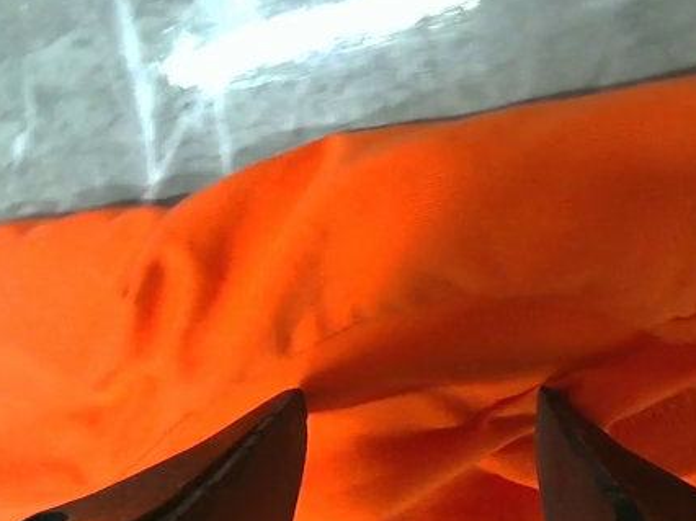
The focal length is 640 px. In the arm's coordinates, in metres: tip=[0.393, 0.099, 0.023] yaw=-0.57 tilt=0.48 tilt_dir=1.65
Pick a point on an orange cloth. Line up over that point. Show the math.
Orange cloth: pixel (659, 249)
Where the gripper would land: (417, 406)
Error right in the picture ≈ 0.047 m
Error up in the picture ≈ 0.043 m
Picture right, in the arm's axes = (cos(yaw), sin(yaw)) = (cos(-0.57), sin(-0.57)) = (0.842, -0.540)
Picture up, in the arm's axes = (-sin(yaw), cos(yaw)) = (0.540, 0.842)
Move = error right × picture right + error up × picture up = 0.047 × (0.842, -0.540) + 0.043 × (0.540, 0.842) = (0.063, 0.011) m
New position = tip + move = (0.393, 0.099) + (0.063, 0.011) = (0.456, 0.110) m
Length of the move = √(0.063² + 0.011²) = 0.064 m
Lined up already (within 0.02 m)? 0.064 ≥ 0.02, so no
